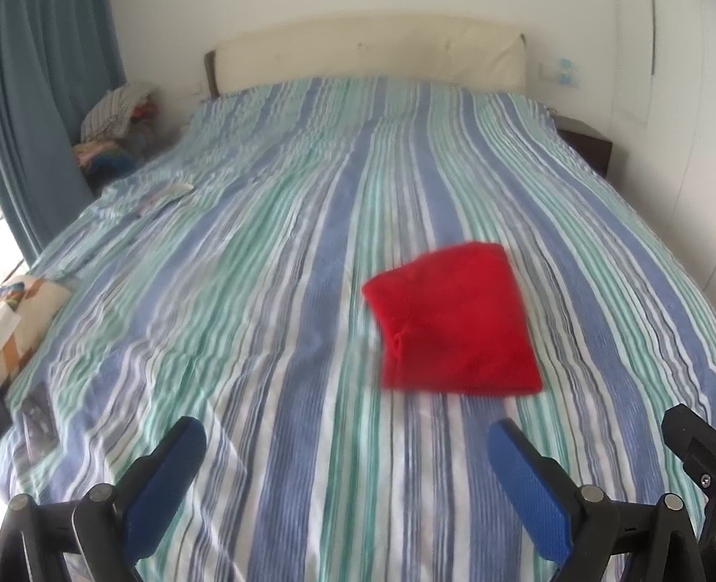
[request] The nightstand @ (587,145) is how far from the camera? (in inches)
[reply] 50.0 inches
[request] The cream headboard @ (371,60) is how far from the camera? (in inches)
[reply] 53.7 inches
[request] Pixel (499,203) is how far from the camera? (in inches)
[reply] 25.3 inches
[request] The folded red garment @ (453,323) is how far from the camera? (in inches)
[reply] 15.3 inches
